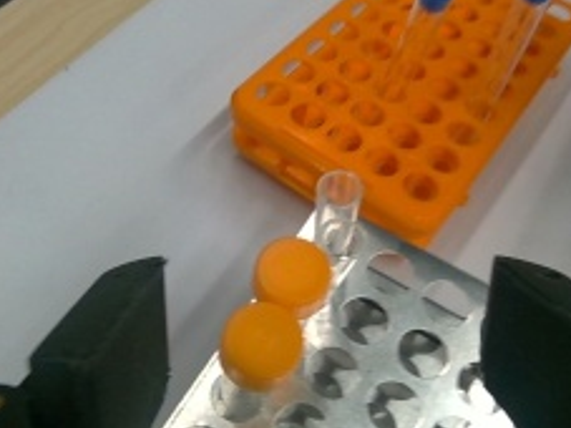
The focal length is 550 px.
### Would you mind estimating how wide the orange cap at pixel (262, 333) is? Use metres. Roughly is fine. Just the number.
0.02

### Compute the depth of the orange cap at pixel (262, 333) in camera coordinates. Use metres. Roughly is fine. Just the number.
0.13

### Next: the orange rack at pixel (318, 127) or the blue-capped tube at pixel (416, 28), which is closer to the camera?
blue-capped tube

